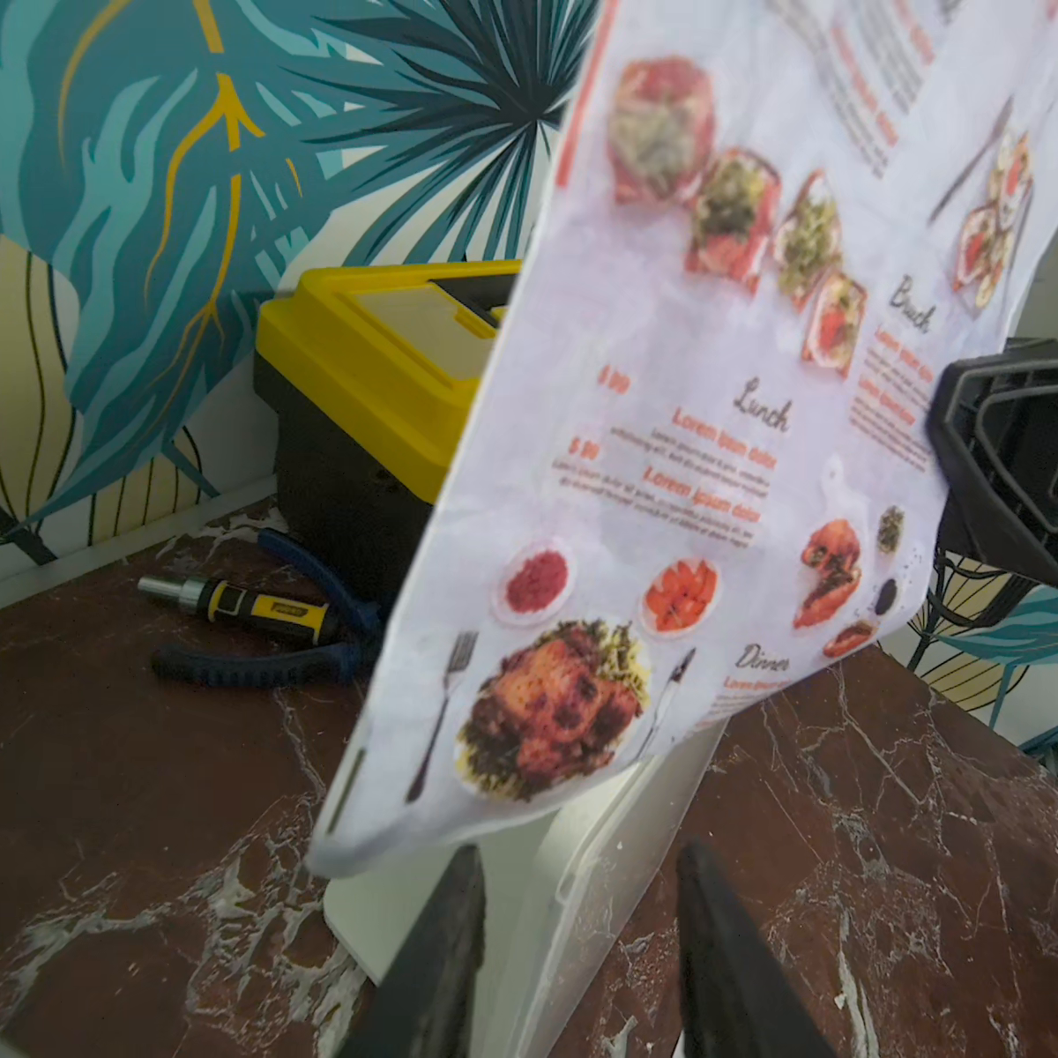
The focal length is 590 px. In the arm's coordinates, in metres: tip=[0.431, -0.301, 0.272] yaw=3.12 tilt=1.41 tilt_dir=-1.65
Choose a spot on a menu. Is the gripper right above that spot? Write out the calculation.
Menu: at (818, 167)
Spot straight below the gripper: below the picture
Error right in the picture: about 0.006 m
Error up in the picture: about 0.061 m
Picture right, in the arm's axes = (cos(yaw), sin(yaw)) = (cos(3.12), sin(3.12)) = (-1.000, 0.022)
Picture up, in the arm's axes = (-sin(yaw), cos(yaw)) = (-0.022, -1.000)
Move = error right * picture right + error up * picture up = 0.006 * (-1.000, 0.022) + 0.061 * (-0.022, -1.000) = (-0.007, -0.061) m
Target = tip + move = (0.431, -0.301) + (-0.007, -0.061) = (0.424, -0.362) m
Length of the move = sqrt((-0.007)^2 + (-0.061)^2) = 0.061 m
Lined up (within 0.02 m)? 0.061 >= 0.02, so no
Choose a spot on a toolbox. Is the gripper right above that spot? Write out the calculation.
Toolbox: at (377, 339)
Spot straight below the gripper: below the picture
Error right in the picture: about -0.098 m
Error up in the picture: about 0.280 m
Picture right, in the arm's axes = (cos(yaw), sin(yaw)) = (cos(3.12), sin(3.12)) = (-1.000, 0.022)
Picture up, in the arm's axes = (-sin(yaw), cos(yaw)) = (-0.022, -1.000)
Move = error right * picture right + error up * picture up = -0.098 * (-1.000, 0.022) + 0.280 * (-0.022, -1.000) = (0.092, -0.282) m
Target = tip + move = (0.431, -0.301) + (0.092, -0.282) = (0.523, -0.583) m
Length of the move = sqrt(0.092^2 + (-0.282)^2) = 0.297 m
Lined up (within 0.02 m)? 0.297 >= 0.02, so no
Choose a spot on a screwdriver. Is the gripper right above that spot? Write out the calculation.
Screwdriver: at (307, 622)
Spot straight below the gripper: below the picture
Error right in the picture: about -0.100 m
Error up in the picture: about 0.218 m
Picture right, in the arm's axes = (cos(yaw), sin(yaw)) = (cos(3.12), sin(3.12)) = (-1.000, 0.022)
Picture up, in the arm's axes = (-sin(yaw), cos(yaw)) = (-0.022, -1.000)
Move = error right * picture right + error up * picture up = -0.100 * (-1.000, 0.022) + 0.218 * (-0.022, -1.000) = (0.095, -0.220) m
Target = tip + move = (0.431, -0.301) + (0.095, -0.220) = (0.526, -0.521) m
Length of the move = sqrt(0.095^2 + (-0.220)^2) = 0.240 m
Lined up (within 0.02 m)? 0.240 >= 0.02, so no
